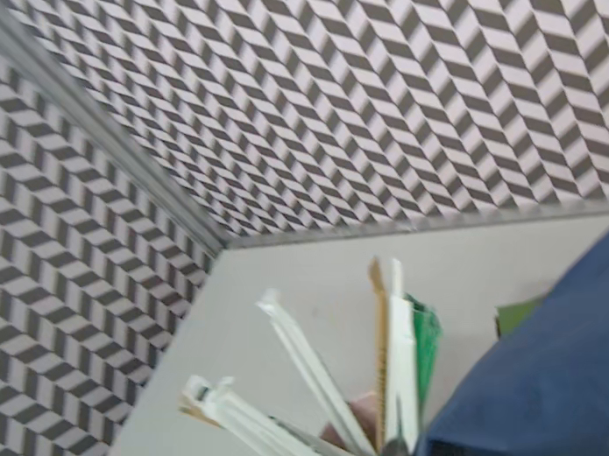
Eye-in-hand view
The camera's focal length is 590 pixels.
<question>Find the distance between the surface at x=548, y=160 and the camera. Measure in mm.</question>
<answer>532mm</answer>
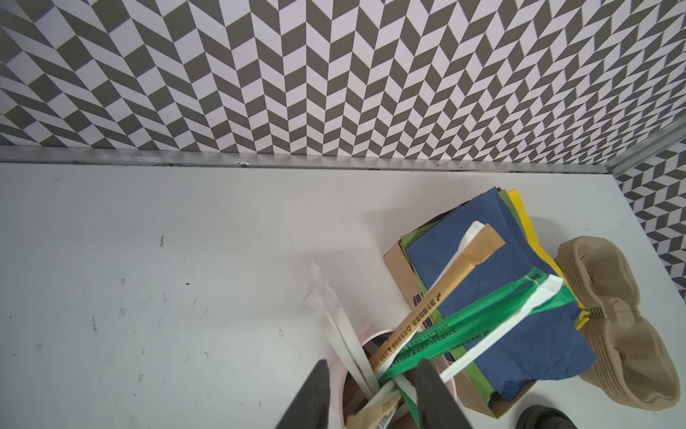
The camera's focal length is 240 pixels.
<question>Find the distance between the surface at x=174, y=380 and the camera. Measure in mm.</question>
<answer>245mm</answer>
